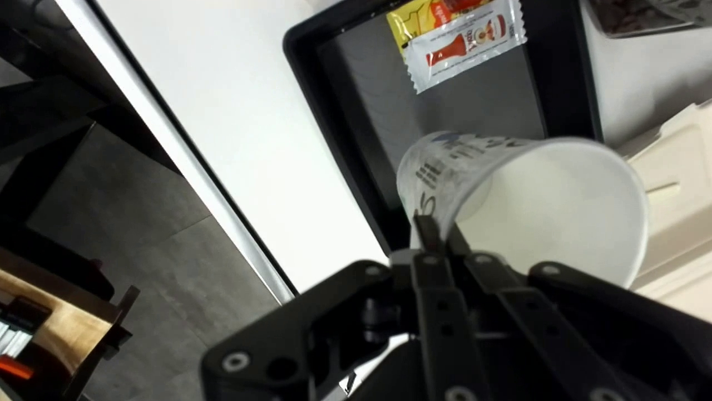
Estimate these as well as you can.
### Relative to point (295, 314), how far back does the paper cup @ (522, 206) sit (centimeters)? Format: JSON
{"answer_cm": 11.8}

### Range to point (419, 260) (centimeters)? Format: JSON
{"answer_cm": 12.7}

### I want to know how far point (231, 196) is from the camera. (Unit: centimeters) Format: JSON
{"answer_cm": 32.6}

